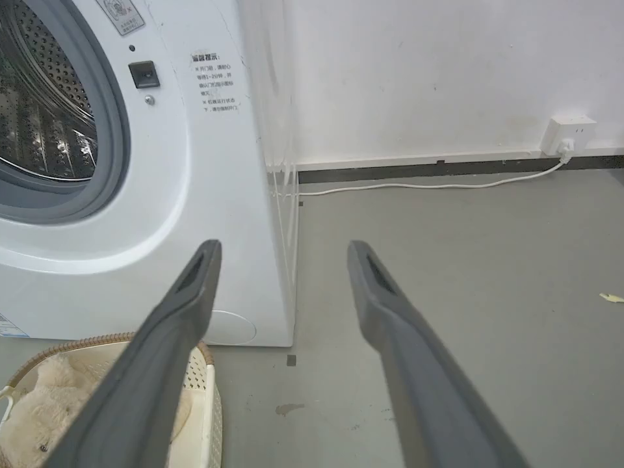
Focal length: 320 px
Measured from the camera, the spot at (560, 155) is 34.3 inches away.
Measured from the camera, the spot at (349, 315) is 25.0 inches away.
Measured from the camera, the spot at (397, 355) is 3.0 inches away.
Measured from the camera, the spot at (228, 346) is 23.0 inches away.
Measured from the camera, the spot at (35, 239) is 15.8 inches away.
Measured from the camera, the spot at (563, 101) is 32.2 inches away.
